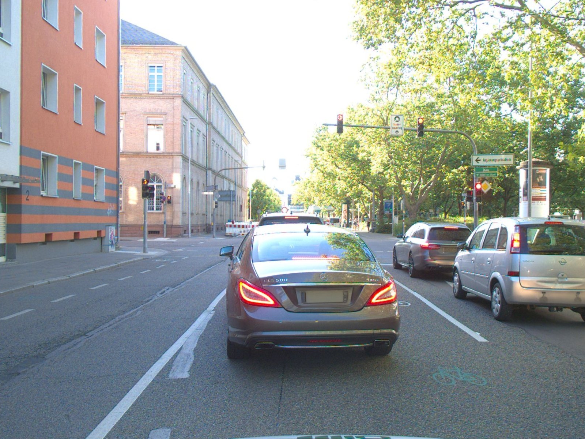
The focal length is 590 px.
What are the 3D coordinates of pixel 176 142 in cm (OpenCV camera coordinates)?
(-867, -551, 4440)

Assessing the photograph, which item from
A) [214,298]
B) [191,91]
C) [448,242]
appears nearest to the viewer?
[214,298]

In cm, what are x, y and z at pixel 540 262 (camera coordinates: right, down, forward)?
(377, 62, 884)

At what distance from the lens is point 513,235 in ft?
29.8

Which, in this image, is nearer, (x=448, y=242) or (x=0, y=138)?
(x=448, y=242)

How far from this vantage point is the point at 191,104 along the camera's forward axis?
159 ft

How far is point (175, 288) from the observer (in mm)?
13445

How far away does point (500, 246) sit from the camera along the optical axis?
9.20 metres

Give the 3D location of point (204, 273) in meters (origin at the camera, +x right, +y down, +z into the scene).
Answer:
(-2.51, 1.47, 16.97)

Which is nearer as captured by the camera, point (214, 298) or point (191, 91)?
point (214, 298)

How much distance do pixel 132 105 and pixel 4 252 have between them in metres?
28.0

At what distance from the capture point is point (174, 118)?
44.4 meters

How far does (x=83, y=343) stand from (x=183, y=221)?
127 feet

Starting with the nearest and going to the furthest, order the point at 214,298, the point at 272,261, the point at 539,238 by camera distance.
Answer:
the point at 272,261
the point at 539,238
the point at 214,298

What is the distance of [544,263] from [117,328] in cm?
636

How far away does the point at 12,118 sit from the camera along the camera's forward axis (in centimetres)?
1761

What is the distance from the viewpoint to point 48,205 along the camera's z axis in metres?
20.0

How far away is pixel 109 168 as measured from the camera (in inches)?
1036

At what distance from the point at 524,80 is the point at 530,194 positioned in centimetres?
799

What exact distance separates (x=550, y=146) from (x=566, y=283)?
46.1 meters

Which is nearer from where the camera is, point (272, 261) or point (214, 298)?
point (272, 261)

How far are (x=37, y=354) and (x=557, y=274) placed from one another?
7.23 metres

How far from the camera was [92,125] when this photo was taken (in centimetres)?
2409
